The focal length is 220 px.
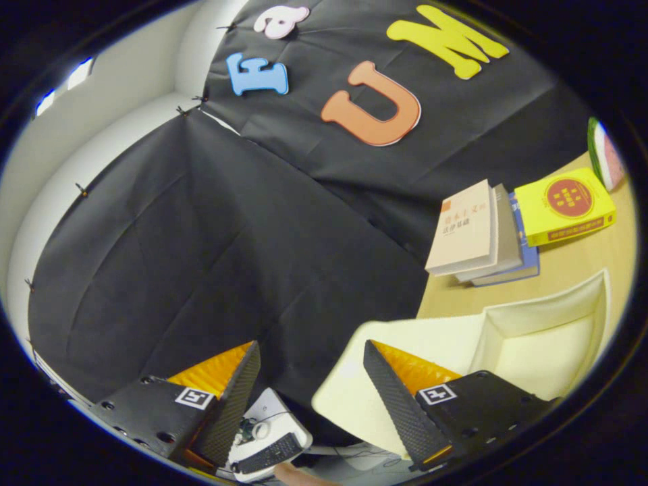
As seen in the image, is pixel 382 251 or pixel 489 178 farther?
pixel 382 251

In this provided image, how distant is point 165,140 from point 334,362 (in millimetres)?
1543

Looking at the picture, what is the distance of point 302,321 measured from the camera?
0.830 m

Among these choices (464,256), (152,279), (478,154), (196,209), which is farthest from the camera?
(196,209)

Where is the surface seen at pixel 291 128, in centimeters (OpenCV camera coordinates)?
(-13.4, -57.0, 81.4)

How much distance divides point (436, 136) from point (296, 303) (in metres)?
0.892

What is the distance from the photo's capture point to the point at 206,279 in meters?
0.782

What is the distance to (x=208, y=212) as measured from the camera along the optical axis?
84.4 cm

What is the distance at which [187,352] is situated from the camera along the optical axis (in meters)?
0.655

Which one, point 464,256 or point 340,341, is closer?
point 464,256

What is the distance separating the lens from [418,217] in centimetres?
86.8

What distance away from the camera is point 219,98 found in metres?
0.822

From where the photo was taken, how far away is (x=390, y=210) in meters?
0.904

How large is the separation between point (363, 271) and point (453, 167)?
1.997 ft

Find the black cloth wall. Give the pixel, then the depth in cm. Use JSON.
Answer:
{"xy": [216, 256], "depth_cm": 81.7}

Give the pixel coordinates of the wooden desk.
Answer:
(580, 260)

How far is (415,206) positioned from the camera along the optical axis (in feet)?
2.730

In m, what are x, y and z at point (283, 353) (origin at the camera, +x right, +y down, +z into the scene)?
(-0.164, 0.527, 0.787)

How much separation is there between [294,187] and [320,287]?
0.504 metres
